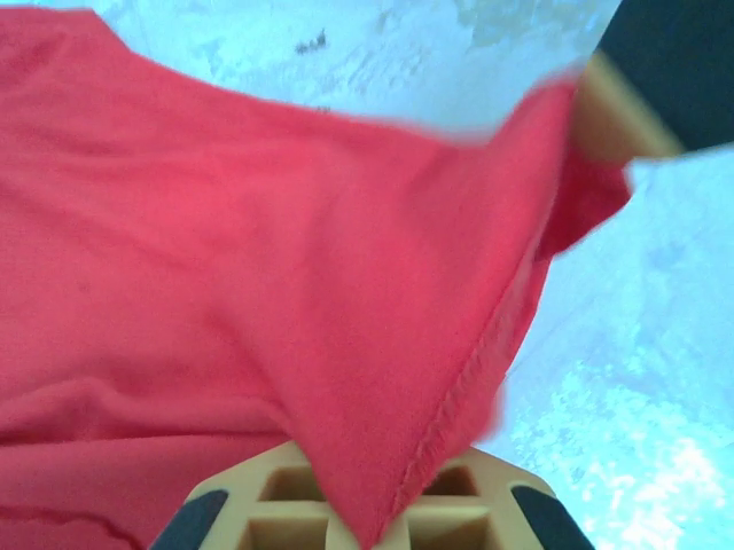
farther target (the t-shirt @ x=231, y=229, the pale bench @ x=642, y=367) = the t-shirt
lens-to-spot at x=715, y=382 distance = 23.5 cm
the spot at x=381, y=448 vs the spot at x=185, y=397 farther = the spot at x=185, y=397
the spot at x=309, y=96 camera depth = 35.2 cm
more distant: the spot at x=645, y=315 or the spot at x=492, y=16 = the spot at x=492, y=16
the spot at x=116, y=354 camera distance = 25.9 cm
